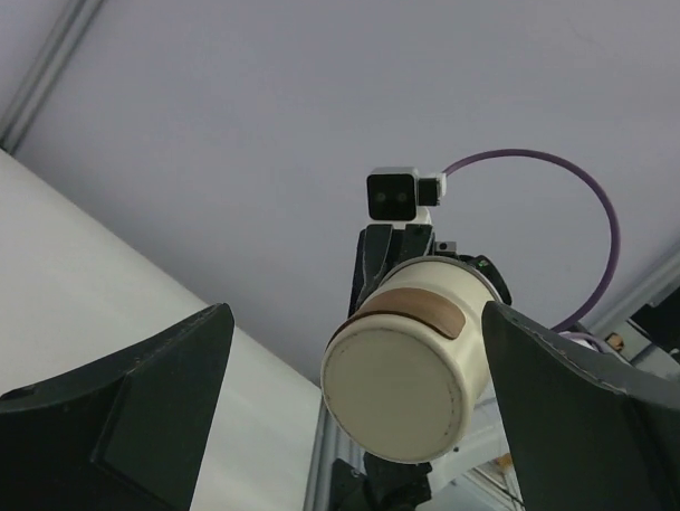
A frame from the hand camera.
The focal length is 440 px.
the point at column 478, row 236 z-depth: 76.7 cm
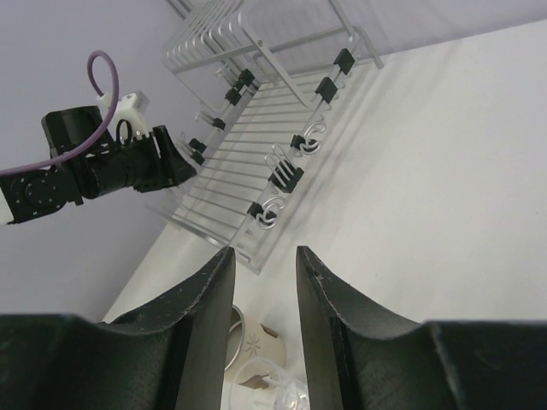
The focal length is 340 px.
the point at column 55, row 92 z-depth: 65.0 cm
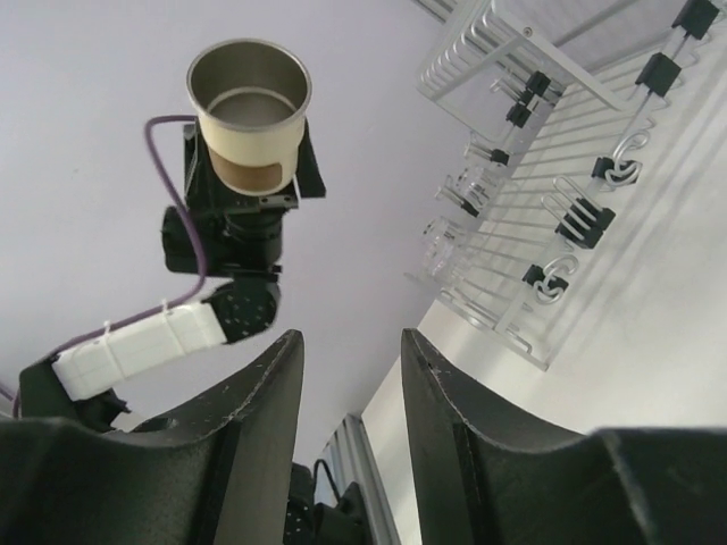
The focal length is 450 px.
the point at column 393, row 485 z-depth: 58.6 cm
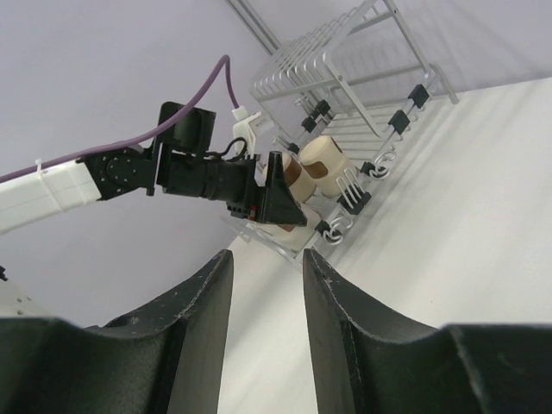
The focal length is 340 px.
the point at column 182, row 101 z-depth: 79.8 cm
